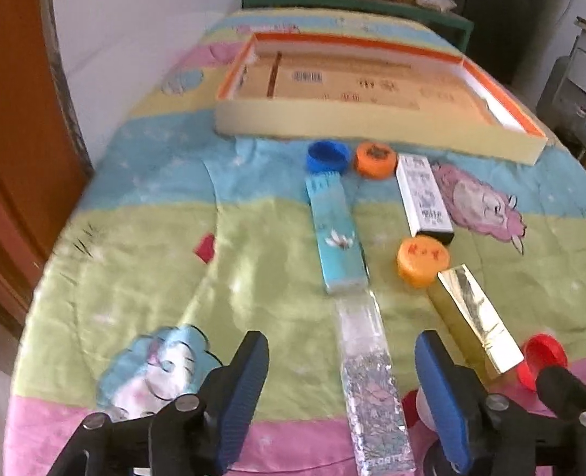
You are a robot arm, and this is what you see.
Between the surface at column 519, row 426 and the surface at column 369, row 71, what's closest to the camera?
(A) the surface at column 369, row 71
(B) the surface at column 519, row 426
B
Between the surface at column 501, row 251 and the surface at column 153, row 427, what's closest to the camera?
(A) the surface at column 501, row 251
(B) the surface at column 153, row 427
B
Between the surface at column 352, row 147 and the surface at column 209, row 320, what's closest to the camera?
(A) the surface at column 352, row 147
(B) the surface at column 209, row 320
B
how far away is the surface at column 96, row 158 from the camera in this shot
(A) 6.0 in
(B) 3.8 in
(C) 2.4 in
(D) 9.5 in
D
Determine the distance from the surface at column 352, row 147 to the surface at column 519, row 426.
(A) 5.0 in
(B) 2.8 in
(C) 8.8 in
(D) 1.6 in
C
